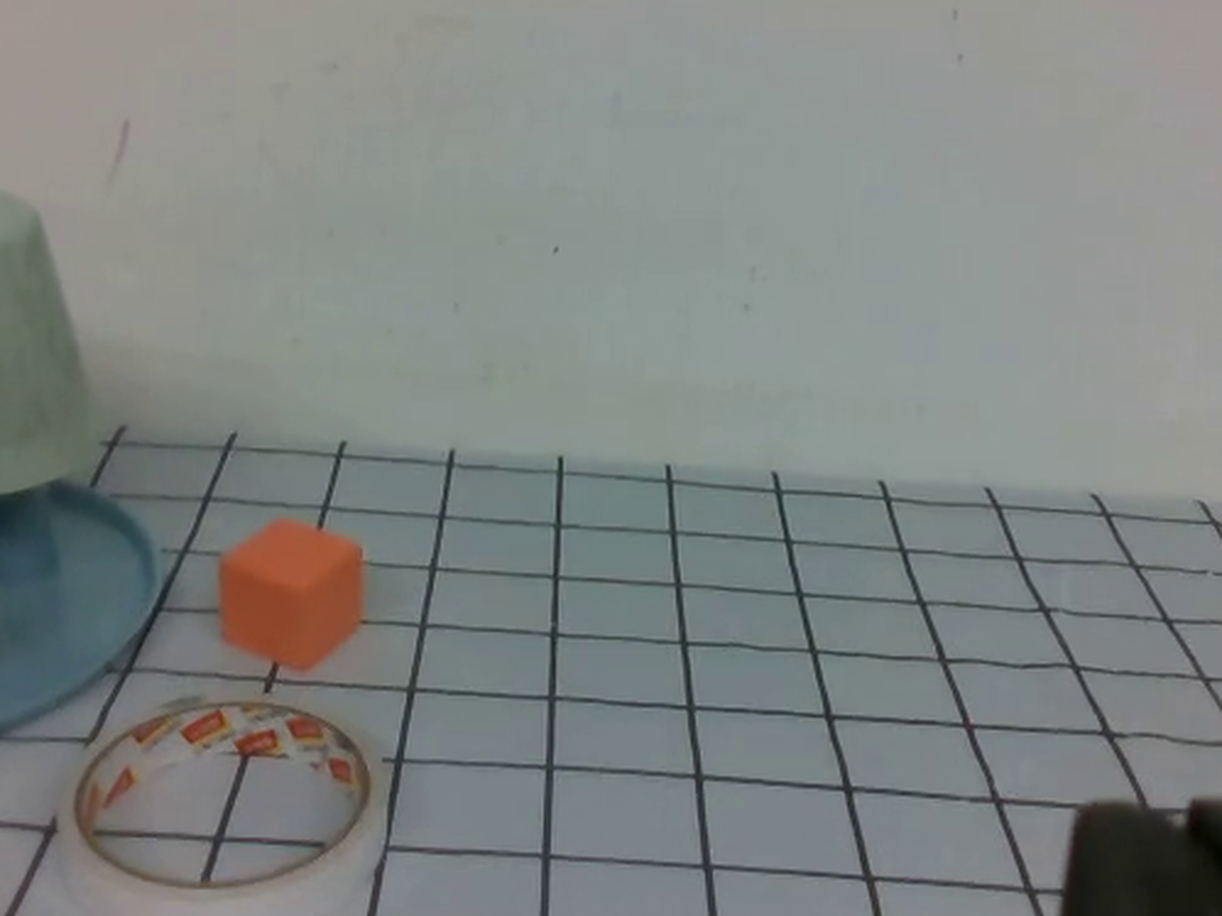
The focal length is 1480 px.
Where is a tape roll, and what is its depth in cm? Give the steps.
Pixel: (182, 914)
Opposite edges: (57, 822), (385, 822)
Size in the image = 385 - 57 = 328 px
Physical size ≈ 8.0 cm
Distance = focal length × physical size / size in the image = 1480 × 8.0 / 328 = 36.1 cm
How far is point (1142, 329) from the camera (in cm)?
55.5
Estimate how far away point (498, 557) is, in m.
0.51
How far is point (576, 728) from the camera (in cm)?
43.6
